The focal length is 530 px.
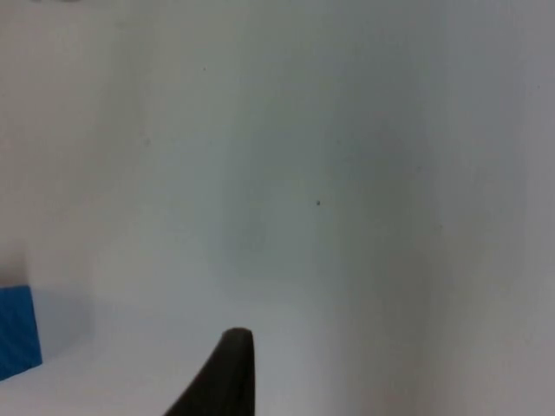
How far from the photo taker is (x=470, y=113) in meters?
0.323

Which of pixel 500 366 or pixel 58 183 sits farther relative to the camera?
pixel 58 183

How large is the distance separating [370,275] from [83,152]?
0.197 meters

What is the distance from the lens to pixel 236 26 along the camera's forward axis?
0.339 metres

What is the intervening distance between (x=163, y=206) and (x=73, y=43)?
0.123 metres

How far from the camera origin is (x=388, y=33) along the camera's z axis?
0.331m

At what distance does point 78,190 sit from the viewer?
1.107 ft

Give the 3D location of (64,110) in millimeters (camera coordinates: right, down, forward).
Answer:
(-136, -73, 343)

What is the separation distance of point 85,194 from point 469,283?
9.54 inches

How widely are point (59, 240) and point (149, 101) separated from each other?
0.343 feet

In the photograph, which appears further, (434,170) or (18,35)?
(18,35)

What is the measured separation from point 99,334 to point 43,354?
0.120 ft

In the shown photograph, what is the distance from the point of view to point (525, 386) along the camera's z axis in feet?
1.008

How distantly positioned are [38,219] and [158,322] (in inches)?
3.98

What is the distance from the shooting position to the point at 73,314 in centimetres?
33.1

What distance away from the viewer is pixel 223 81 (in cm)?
33.7

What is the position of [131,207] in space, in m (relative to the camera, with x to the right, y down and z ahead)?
(-0.091, -0.010, 0.334)

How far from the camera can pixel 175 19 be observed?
1.124ft

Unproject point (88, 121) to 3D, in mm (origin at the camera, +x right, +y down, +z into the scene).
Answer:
(-120, -65, 341)

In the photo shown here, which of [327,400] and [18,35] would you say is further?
[18,35]

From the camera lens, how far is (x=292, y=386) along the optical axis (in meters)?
0.317
